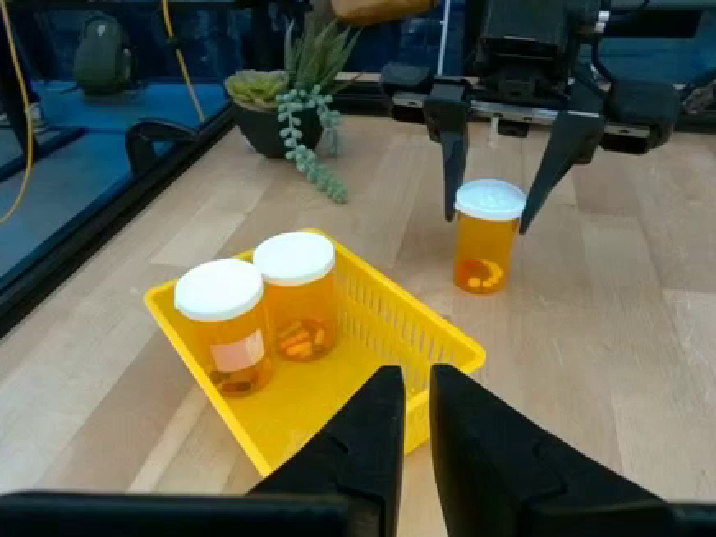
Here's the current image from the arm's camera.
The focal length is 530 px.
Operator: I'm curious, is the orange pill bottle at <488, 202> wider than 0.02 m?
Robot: yes
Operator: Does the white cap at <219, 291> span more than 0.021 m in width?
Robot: yes
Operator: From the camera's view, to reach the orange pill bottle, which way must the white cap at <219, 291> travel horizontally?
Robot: right
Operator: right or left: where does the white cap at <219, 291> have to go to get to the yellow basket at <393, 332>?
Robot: right
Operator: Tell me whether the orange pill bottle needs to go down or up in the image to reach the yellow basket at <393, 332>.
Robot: down
